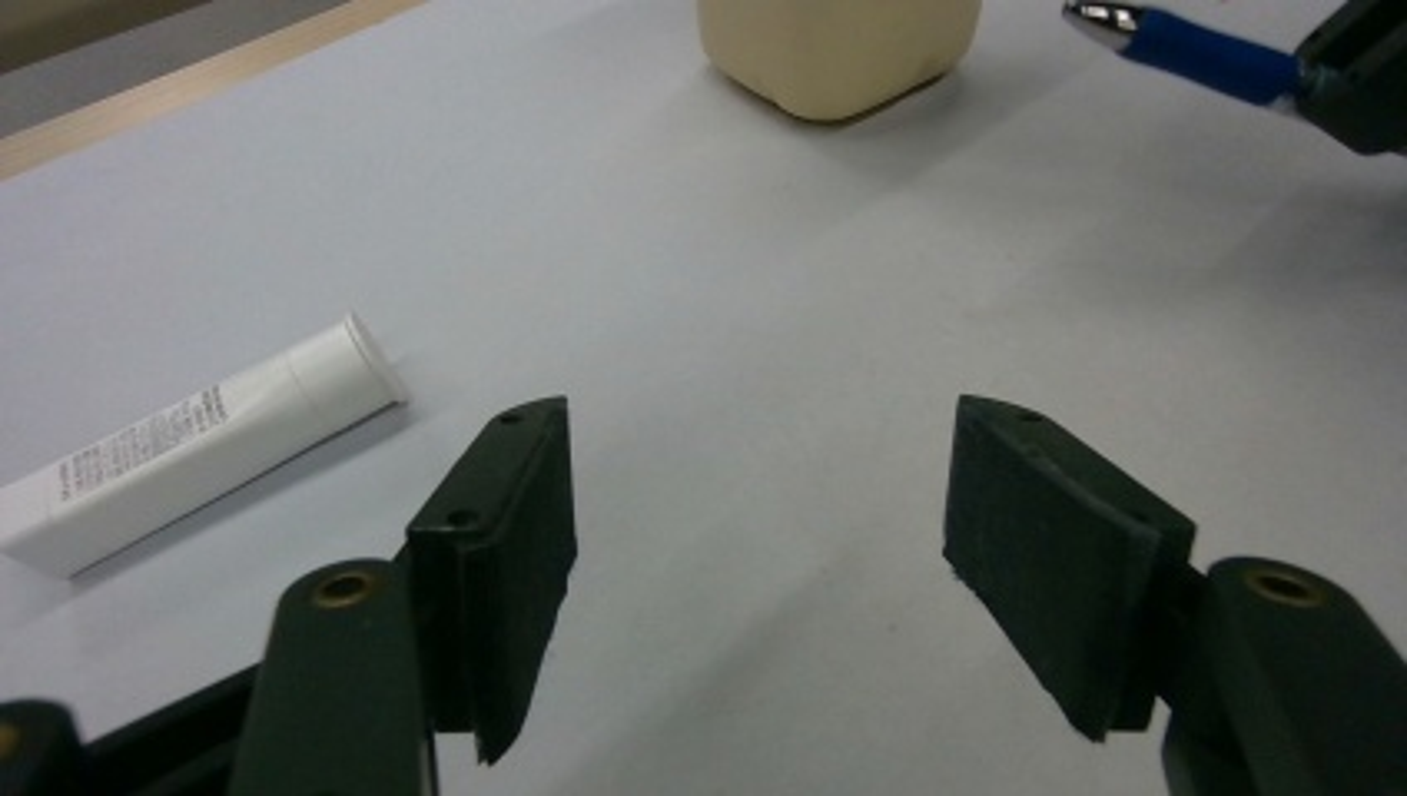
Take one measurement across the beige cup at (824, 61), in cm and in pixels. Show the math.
True size ≈ 8.7 cm
Edge pixels: (715, 61), (957, 61)
Size in the image = 957 − 715 = 242 px
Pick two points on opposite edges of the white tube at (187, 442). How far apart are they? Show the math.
True size ≈ 2.4 cm
Edge pixels: (169, 408), (216, 496)
Size in the image = √((216 − 169)² + (496 − 408)²) = 100 px
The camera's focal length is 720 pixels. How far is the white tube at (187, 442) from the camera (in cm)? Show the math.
Depth = focal length × true size ÷ size in the image = 720 × 2.4 ÷ 100 = 17.3 cm
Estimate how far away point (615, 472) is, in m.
0.176
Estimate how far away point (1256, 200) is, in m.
0.215
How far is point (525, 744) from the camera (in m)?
0.140
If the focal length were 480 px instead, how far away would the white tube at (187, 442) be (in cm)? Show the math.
Depth = focal length × true size ÷ size in the image = 480 × 2.4 ÷ 100 = 11.5 cm
